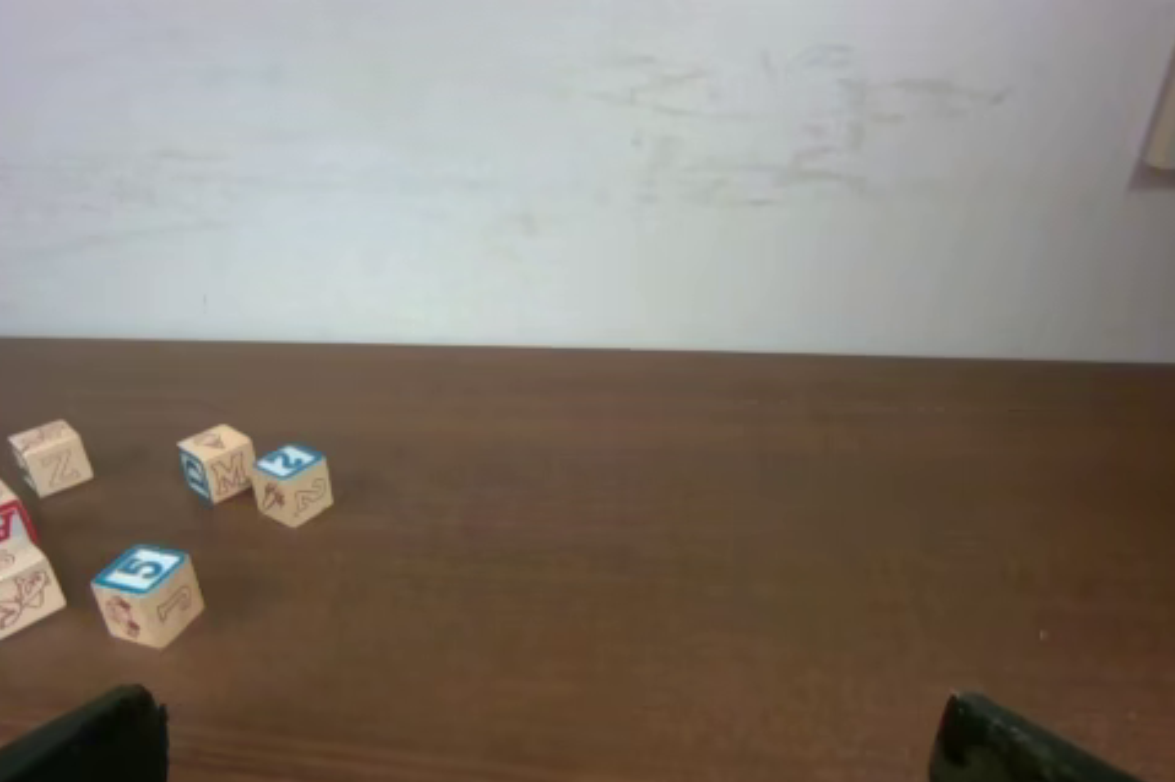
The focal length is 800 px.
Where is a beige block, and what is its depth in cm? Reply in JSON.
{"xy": [47, 449], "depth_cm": 44.8}
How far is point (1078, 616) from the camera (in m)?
0.358
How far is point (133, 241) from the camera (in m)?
0.630
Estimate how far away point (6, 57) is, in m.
0.570
